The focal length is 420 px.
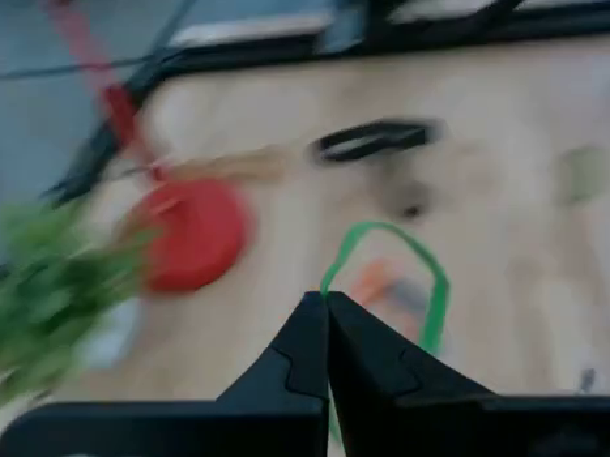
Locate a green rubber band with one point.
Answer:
(389,273)

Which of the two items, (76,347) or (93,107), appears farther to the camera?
(93,107)

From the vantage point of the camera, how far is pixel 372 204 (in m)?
0.456

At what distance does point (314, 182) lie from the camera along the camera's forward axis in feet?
1.613

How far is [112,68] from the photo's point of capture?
2.738 meters

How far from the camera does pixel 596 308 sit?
13.65 inches

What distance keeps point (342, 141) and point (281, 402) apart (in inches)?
18.80

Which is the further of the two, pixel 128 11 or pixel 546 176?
pixel 128 11

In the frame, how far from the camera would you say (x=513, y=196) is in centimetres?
43.3

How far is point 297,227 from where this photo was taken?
1.480ft

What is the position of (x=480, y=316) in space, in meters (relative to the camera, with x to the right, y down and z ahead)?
(0.145, 0.073, 0.357)

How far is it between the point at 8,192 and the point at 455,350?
2378 millimetres

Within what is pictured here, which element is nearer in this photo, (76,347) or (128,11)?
(76,347)

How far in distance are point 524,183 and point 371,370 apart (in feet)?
1.431

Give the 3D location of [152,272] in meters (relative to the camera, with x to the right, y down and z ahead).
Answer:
(-0.152, 0.043, 0.411)

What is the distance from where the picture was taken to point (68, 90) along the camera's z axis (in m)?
2.685

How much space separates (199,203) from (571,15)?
0.570 metres

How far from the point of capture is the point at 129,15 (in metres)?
3.295
